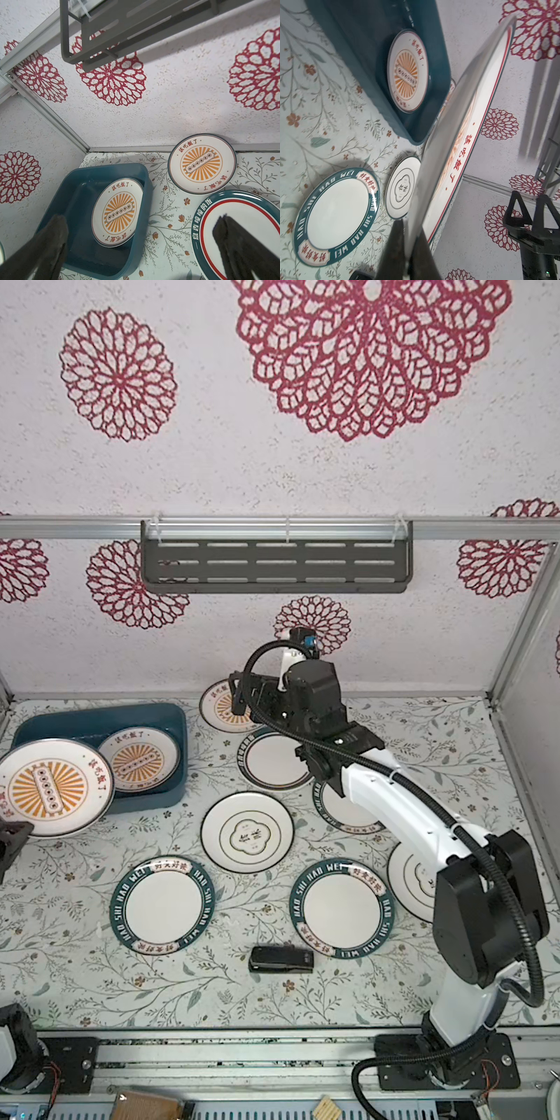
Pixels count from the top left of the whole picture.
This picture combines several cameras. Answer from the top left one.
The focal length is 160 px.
- Which way, and how far, should the hand shift sideways to be centered on the teal-rimmed plate near column 244, row 213?
- right 0.206m
- How far is the teal-rimmed plate near column 244, row 213 beyond where the jaws currently end, along the gripper axis?
- 0.155m
